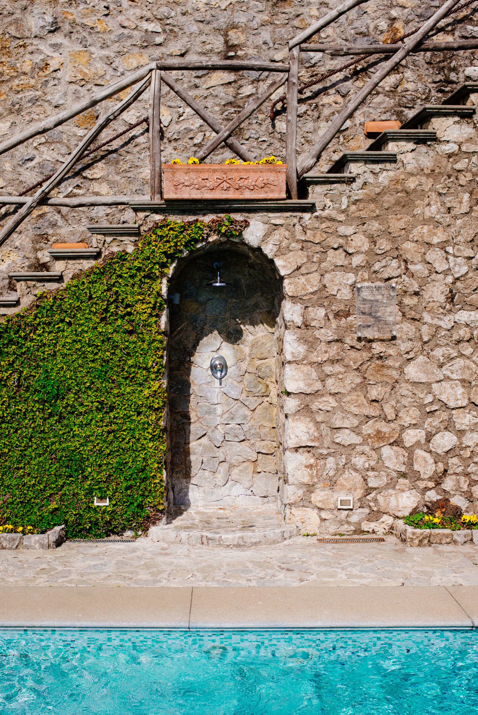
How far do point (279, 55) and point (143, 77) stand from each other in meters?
2.70

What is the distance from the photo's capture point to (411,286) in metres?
6.60

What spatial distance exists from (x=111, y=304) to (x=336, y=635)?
3.84 metres

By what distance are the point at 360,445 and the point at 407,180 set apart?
2858 millimetres

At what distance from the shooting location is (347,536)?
256 inches

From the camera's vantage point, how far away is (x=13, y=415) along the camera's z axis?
6359 mm

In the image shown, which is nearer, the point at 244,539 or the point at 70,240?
the point at 244,539

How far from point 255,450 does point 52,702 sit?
3974mm

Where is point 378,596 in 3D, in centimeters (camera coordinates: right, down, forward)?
(108, 185, 480)

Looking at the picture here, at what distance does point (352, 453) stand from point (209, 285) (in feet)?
8.35

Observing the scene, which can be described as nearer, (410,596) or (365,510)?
(410,596)

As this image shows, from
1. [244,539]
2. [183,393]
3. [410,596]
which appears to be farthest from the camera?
[183,393]

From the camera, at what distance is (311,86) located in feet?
28.0

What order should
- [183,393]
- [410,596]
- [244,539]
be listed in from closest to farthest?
[410,596], [244,539], [183,393]

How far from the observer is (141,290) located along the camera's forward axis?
6.49 m

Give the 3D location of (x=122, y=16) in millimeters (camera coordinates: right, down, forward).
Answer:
(-1623, -4753, 8648)

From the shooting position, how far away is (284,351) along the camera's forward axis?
6.60m

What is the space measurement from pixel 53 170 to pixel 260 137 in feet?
9.57

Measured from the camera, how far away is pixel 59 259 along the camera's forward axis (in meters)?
6.43

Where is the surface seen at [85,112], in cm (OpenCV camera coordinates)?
(-216, -344, 871)

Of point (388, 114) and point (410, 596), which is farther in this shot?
point (388, 114)

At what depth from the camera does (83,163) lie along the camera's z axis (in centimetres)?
860

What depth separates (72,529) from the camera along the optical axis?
6.43 metres
